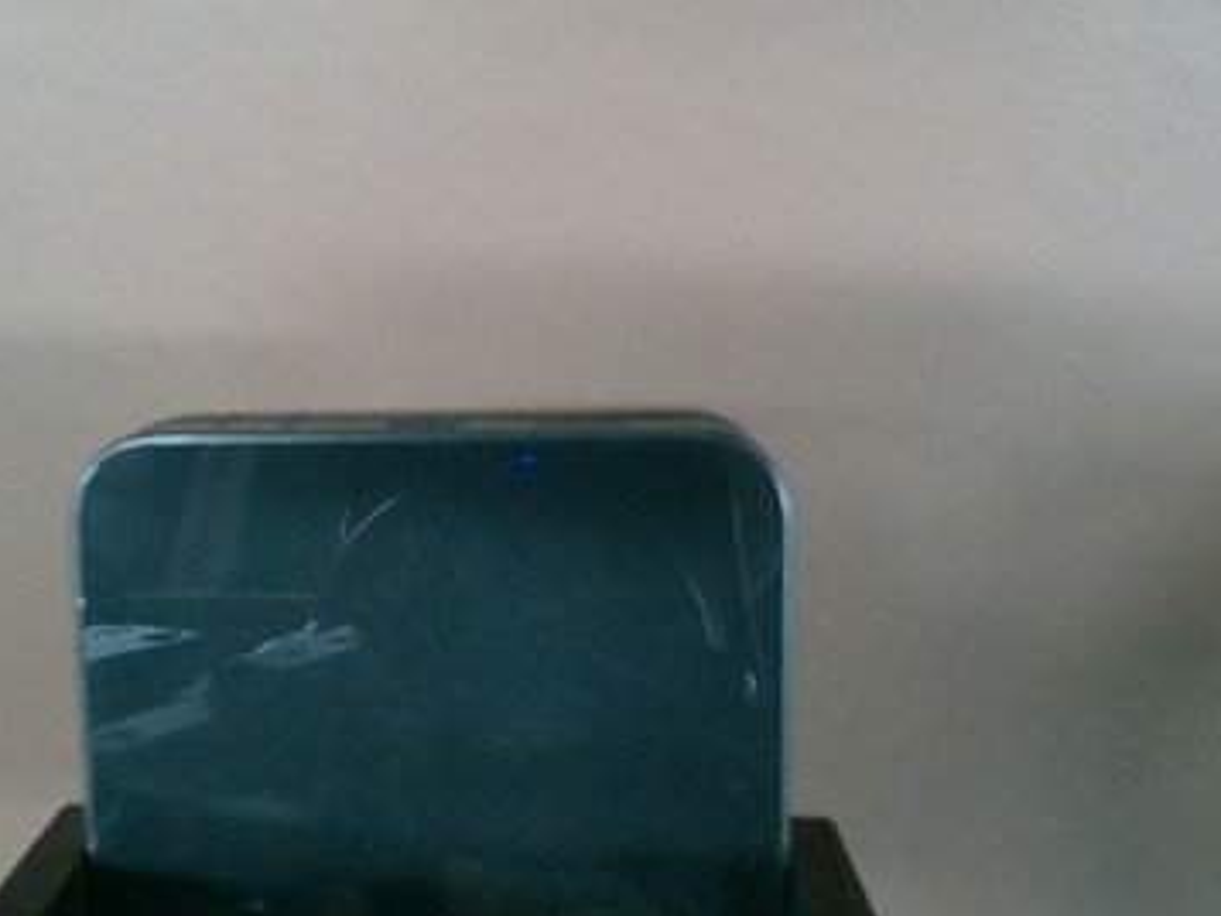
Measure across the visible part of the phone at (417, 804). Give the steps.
Actual size ~ 7.2 cm
Endpoints: (92, 806), (786, 802)
Size in pixels = sqrt((786 - 92)**2 + (806 - 802)**2) = 694 px
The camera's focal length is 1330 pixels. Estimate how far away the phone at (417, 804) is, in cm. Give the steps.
Distance from the camera = focal length * actual size / size in pixels = 1330 * 7.2 / 694 = 13.8 cm
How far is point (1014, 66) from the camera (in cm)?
23.2
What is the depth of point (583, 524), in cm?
13.4
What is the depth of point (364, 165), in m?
0.231
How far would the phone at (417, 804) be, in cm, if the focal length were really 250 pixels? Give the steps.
Distance from the camera = focal length * actual size / size in pixels = 250 * 7.2 / 694 = 2.6 cm
